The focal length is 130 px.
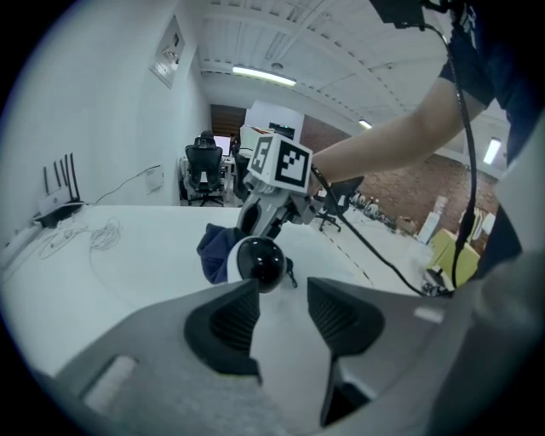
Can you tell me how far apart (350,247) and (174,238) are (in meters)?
1.972

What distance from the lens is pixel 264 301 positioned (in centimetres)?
17.5

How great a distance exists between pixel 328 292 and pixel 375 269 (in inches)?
72.27

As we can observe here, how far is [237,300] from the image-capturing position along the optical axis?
0.068m

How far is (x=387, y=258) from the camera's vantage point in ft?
5.088

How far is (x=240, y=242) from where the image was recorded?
0.136 m

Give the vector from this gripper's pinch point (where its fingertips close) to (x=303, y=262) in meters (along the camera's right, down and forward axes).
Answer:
(0.046, 0.051, 0.160)

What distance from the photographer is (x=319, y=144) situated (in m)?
5.306

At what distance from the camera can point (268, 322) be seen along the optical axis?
146 millimetres

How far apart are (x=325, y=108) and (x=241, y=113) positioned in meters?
3.085

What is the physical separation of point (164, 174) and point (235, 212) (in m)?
1.306

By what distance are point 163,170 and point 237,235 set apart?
4.920 ft

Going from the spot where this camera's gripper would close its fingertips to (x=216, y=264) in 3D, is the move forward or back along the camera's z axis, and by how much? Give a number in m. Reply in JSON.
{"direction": "forward", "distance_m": 0.051}

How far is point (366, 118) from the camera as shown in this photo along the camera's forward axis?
291.6 cm

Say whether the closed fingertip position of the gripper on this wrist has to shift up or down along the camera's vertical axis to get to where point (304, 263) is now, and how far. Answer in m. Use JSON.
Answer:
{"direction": "down", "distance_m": 0.052}

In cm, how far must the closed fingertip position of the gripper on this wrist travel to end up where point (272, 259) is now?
2.1

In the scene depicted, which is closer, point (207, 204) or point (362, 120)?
point (207, 204)

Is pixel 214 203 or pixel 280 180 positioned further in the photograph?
pixel 214 203

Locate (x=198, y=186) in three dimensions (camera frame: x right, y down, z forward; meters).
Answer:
(-1.160, -0.415, 1.653)

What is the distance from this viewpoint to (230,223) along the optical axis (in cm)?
35.8

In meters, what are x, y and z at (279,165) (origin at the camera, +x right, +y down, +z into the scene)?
(0.001, -0.059, 0.146)

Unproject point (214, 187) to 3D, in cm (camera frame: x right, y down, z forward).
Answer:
(-96.2, -41.3, 175.9)

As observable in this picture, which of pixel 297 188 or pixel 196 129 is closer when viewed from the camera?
pixel 297 188

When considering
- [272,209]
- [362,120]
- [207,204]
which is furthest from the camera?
[362,120]

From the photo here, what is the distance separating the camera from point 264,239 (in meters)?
0.138

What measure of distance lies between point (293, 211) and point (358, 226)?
9.070 ft

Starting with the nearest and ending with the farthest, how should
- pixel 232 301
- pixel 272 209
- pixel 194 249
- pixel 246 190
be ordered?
1. pixel 232 301
2. pixel 272 209
3. pixel 194 249
4. pixel 246 190
